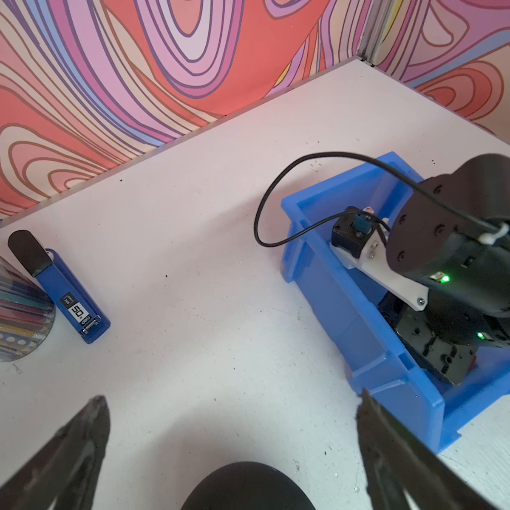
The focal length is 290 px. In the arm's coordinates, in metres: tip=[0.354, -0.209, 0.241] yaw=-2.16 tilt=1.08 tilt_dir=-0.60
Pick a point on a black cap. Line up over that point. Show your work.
Black cap: at (248, 489)
Spot straight below the gripper: (229, 446)
Offset right in the picture ~ 0.013 m
Offset up in the picture ~ -0.026 m
Picture right, in the arm's axes = (cos(yaw), sin(yaw)) = (cos(-2.16), sin(-2.16)) = (-0.556, -0.831)
Picture up, in the arm's axes = (-sin(yaw), cos(yaw)) = (0.831, -0.556)
Move = offset right * picture right + offset up * picture up = 0.013 * (-0.556, -0.831) + (-0.026) * (0.831, -0.556) = (-0.029, 0.004) m
New position = tip + move = (0.354, -0.209) + (-0.029, 0.004) = (0.325, -0.205) m
Length of the move = sqrt((-0.029)**2 + 0.004**2) = 0.029 m
Lined up already (within 0.02 m)? 0.029 >= 0.02, so no
